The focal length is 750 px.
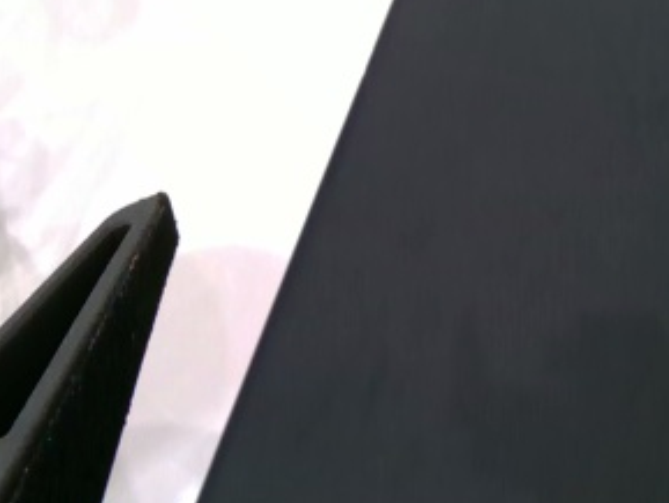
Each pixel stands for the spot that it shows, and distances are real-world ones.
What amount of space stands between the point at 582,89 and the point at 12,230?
52.30 inches

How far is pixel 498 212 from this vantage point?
18.47 inches

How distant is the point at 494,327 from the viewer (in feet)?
1.408

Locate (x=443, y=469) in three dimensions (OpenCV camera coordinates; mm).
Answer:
(58, 116, 397)

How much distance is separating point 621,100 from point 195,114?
3.891ft

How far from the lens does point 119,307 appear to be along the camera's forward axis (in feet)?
0.337

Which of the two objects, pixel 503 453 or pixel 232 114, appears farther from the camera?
pixel 232 114

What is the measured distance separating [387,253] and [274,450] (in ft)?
0.452

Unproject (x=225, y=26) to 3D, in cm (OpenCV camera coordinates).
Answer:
(-23.4, -49.1, 165.9)

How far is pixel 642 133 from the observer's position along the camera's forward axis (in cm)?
47.0

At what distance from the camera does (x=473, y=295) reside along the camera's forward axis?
44.4cm

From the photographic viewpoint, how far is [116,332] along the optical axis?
102mm

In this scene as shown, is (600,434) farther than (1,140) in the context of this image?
No

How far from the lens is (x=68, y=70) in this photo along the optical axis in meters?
1.734

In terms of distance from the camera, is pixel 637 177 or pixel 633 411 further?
pixel 637 177

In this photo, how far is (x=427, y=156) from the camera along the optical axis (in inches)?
19.97

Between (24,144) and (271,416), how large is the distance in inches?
55.36
